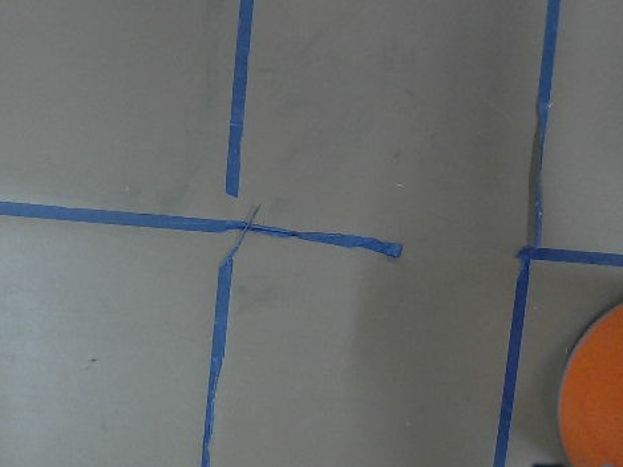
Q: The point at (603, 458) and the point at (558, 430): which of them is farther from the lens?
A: The point at (558, 430).
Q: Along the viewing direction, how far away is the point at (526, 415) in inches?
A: 19.7 inches.
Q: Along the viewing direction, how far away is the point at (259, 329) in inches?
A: 18.5 inches.
